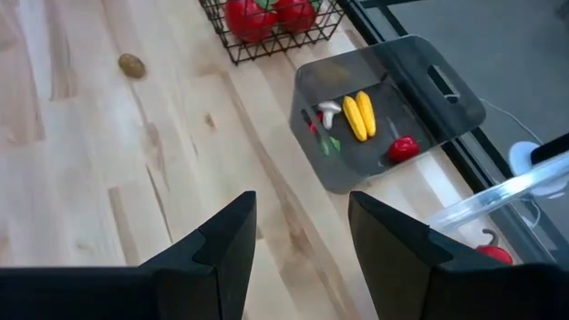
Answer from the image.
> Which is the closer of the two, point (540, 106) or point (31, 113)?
point (31, 113)
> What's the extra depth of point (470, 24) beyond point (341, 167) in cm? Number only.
165.6
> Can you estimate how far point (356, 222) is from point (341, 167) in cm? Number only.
19.3
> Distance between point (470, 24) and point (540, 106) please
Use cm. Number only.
67.5
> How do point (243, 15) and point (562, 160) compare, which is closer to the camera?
point (562, 160)
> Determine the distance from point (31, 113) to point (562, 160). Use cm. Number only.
51.3
